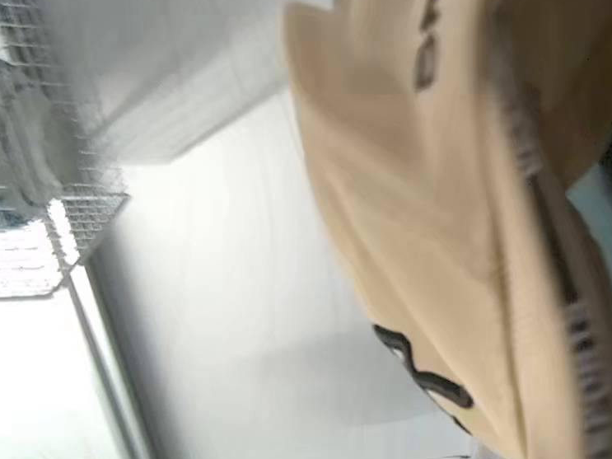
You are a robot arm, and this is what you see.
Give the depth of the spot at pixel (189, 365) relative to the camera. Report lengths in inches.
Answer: 27.0
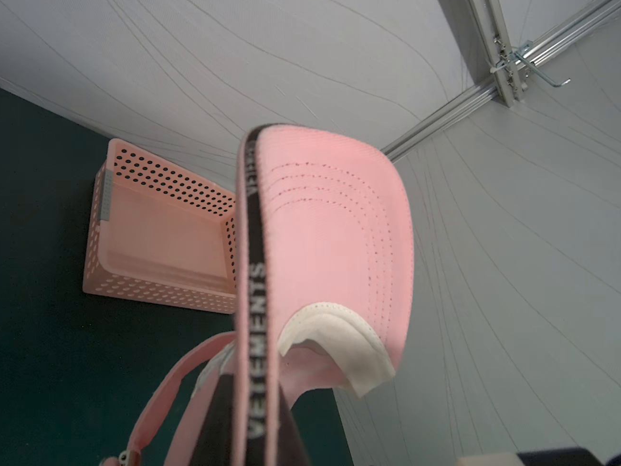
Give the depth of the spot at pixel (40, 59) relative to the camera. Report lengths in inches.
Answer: 15.6
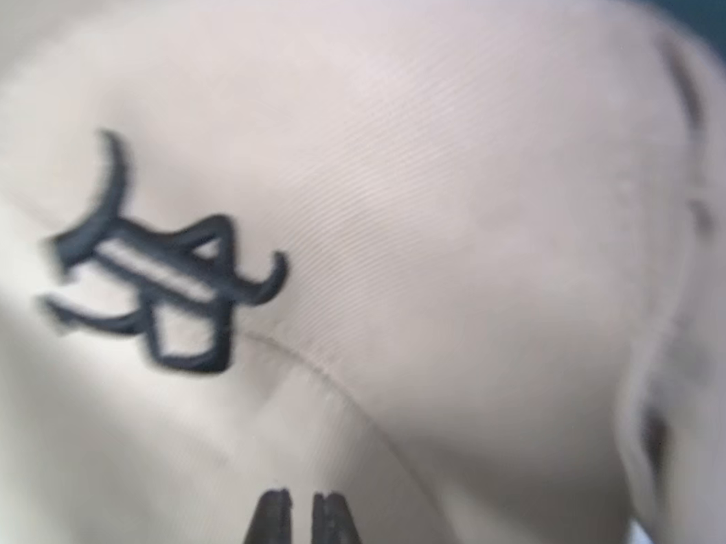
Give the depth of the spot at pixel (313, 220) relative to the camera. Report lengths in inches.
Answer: 4.2
